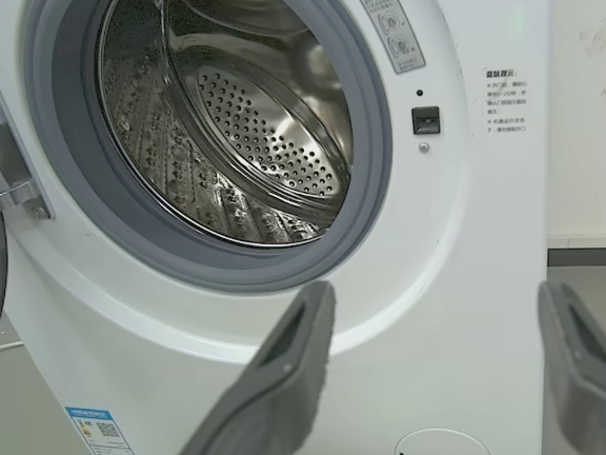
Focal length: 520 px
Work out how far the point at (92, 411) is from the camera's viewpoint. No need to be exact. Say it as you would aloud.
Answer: Seventy-three centimetres
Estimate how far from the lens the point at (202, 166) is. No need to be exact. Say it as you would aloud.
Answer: Ninety-one centimetres
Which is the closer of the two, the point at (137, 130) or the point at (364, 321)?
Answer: The point at (364, 321)
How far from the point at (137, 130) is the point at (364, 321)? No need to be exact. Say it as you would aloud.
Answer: Forty-nine centimetres
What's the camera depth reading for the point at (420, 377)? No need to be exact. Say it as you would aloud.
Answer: Fifty-three centimetres
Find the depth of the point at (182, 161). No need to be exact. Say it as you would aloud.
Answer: Eighty-eight centimetres
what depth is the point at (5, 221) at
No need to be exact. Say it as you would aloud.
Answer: Sixty-two centimetres
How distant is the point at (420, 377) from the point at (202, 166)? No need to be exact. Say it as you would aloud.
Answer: Fifty-three centimetres
